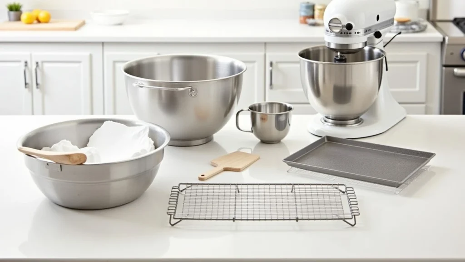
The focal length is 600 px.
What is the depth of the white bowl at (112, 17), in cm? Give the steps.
Edge pixels: (91, 17), (127, 17)
True size across the line of sight ≈ 21.0 cm
Apparent size = 127 - 91 = 36 px
Depth = focal length * true size / apparent size = 600 * 21.0 / 36 = 350.0 cm
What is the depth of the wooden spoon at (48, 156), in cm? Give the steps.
Edge pixels: (18, 150), (87, 158)
True size across the line of sight ≈ 12.7 cm
Apparent size = sqrt((87 - 18)^2 + (158 - 150)^2) = 69 px
Depth = focal length * true size / apparent size = 600 * 12.7 / 69 = 110.4 cm
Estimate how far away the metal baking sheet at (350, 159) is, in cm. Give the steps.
Edge pixels: (283, 161), (434, 154)
True size across the line of sight ≈ 36.6 cm
Apparent size = sqrt((434 - 283)^2 + (161 - 154)^2) = 151 px
Depth = focal length * true size / apparent size = 600 * 36.6 / 151 = 145.4 cm
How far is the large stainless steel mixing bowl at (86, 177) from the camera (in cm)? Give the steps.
Edge pixels: (17, 143), (167, 143)
True size across the line of sight ≈ 29.0 cm
Apparent size = 167 - 17 = 150 px
Depth = focal length * true size / apparent size = 600 * 29.0 / 150 = 116.0 cm
